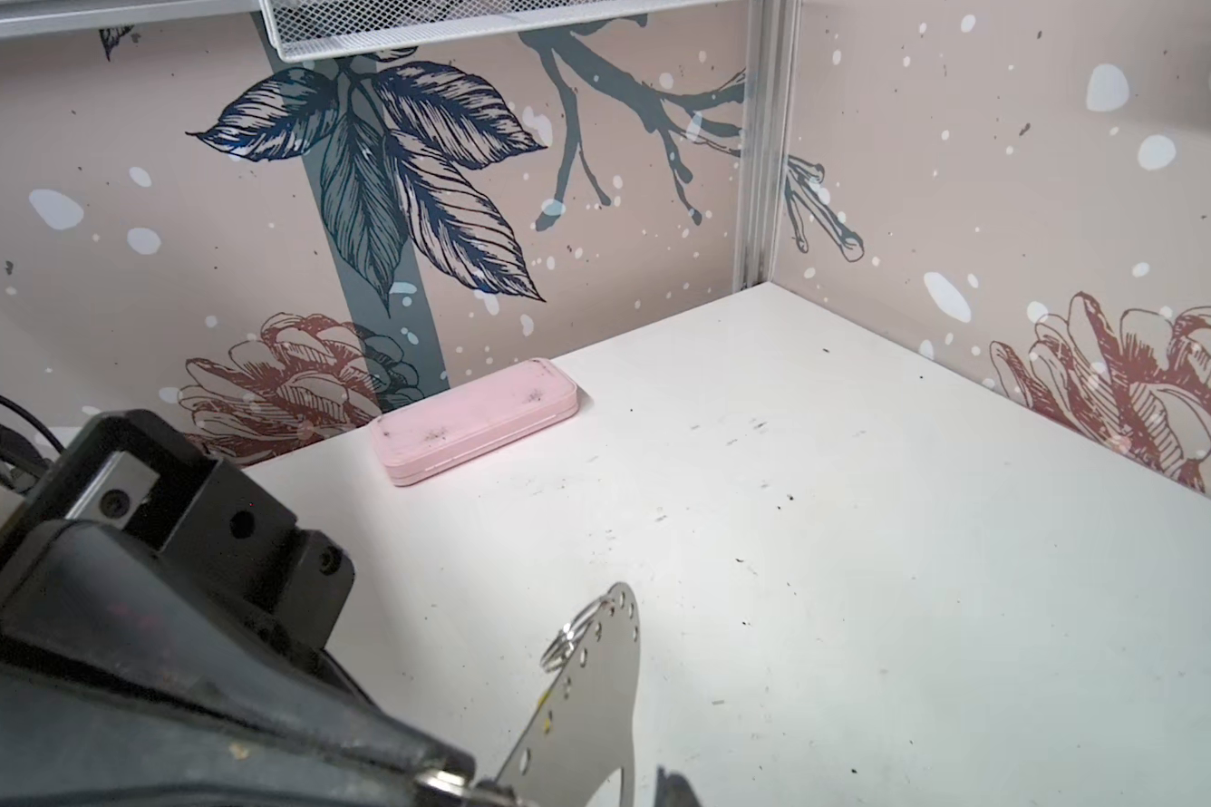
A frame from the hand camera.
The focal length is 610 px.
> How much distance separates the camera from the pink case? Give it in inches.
23.2 in.
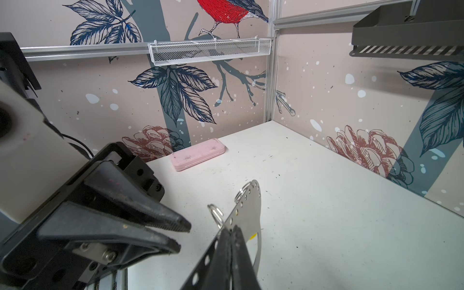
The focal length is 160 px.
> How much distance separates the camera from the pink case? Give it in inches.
24.5 in.
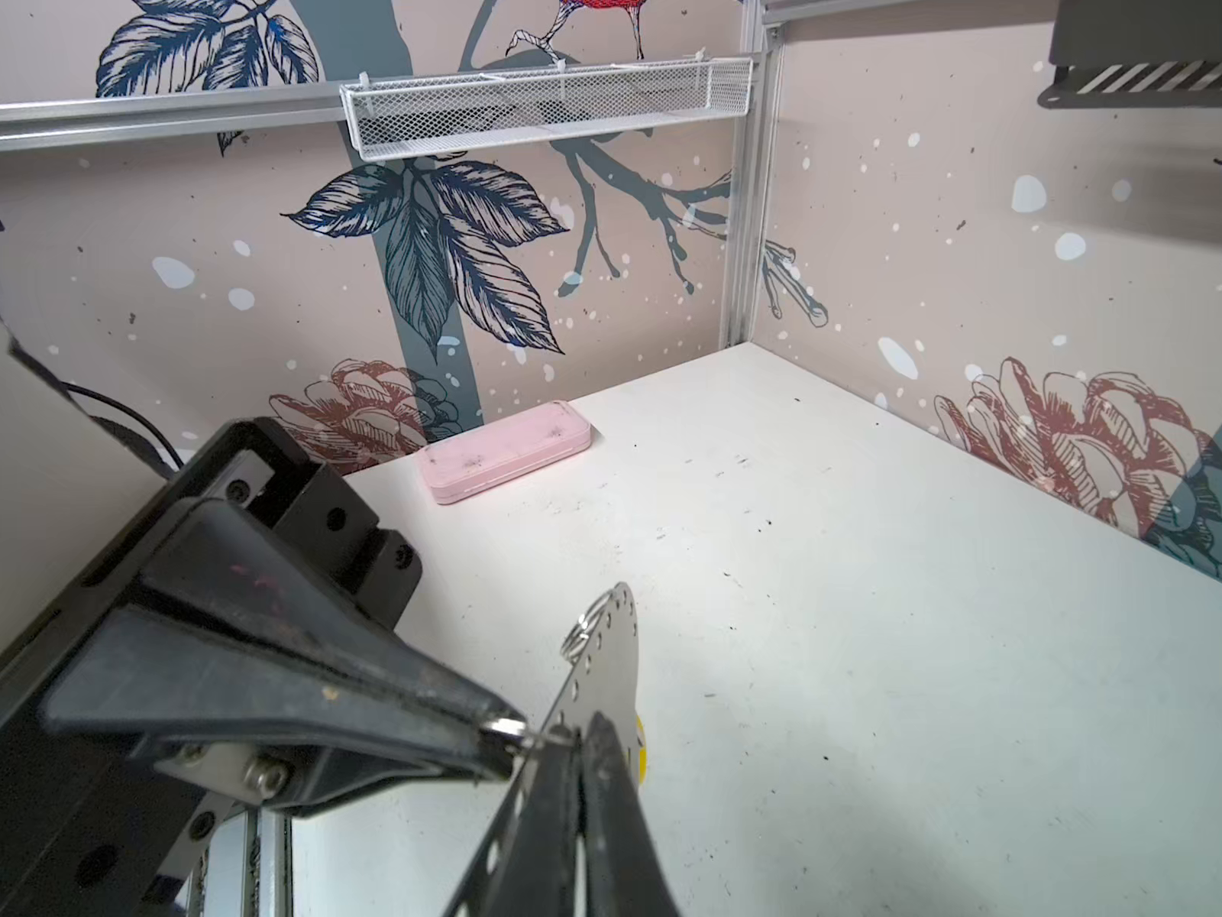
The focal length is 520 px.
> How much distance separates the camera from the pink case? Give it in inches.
23.7 in.
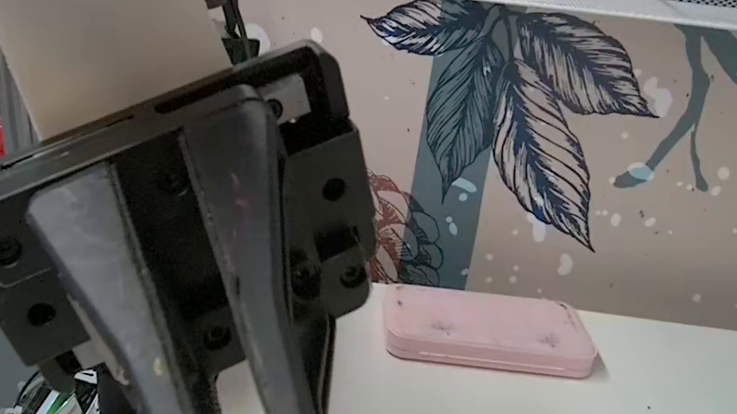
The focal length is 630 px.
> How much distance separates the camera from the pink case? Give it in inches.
24.7 in.
